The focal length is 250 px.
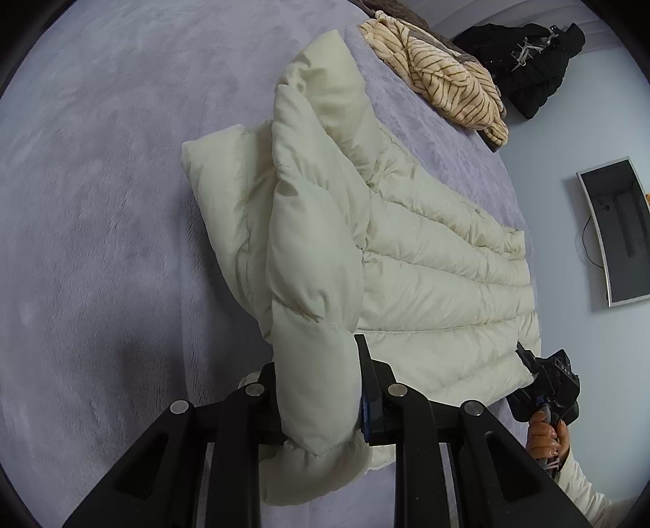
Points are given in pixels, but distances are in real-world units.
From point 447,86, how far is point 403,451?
0.611 metres

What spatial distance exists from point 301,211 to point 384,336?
123 millimetres

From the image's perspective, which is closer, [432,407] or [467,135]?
[432,407]

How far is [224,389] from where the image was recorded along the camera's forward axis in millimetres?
140

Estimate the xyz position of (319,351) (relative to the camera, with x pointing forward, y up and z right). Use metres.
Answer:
(0.073, -0.022, -0.002)

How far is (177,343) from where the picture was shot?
130 mm

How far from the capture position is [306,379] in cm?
7.1

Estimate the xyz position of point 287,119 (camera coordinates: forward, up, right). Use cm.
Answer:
(8.9, 6.6, -1.6)

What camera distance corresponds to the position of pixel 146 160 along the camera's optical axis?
128mm

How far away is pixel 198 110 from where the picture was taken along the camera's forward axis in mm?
152

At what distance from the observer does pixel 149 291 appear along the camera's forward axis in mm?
124

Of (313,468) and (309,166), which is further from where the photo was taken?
(309,166)

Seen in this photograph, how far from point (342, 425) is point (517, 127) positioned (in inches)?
79.10

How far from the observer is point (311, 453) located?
0.219 feet

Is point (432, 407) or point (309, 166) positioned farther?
point (309, 166)

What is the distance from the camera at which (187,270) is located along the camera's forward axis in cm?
14.1

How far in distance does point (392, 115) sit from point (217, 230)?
0.319 m
